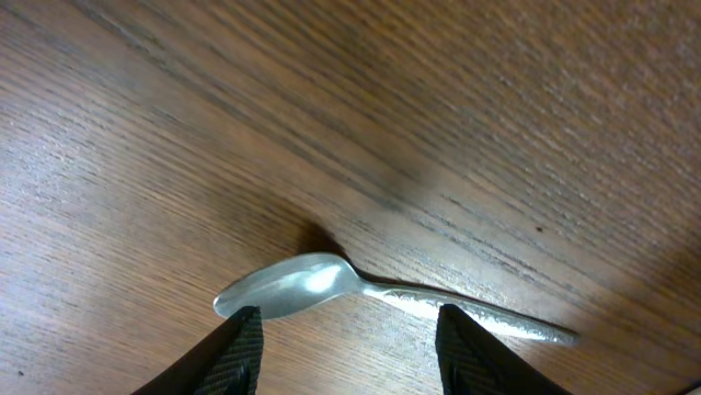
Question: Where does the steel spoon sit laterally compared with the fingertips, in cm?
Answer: left by 1.5

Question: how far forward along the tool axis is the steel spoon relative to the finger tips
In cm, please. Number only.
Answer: 2.3

